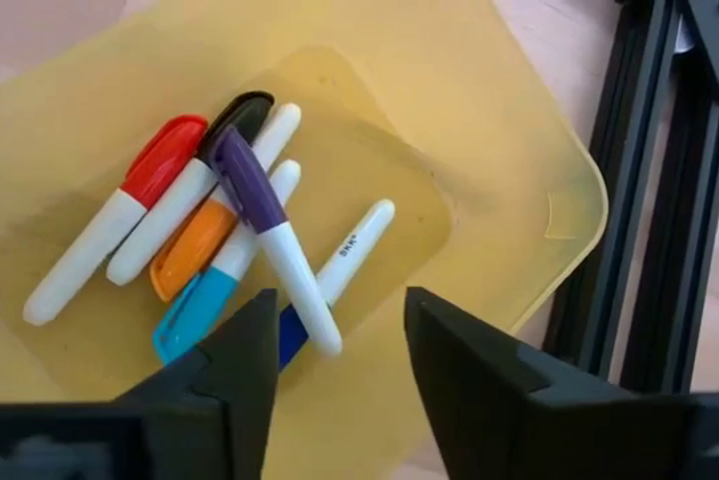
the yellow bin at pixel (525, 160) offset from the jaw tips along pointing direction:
0.122 metres
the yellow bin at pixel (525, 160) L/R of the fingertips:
right
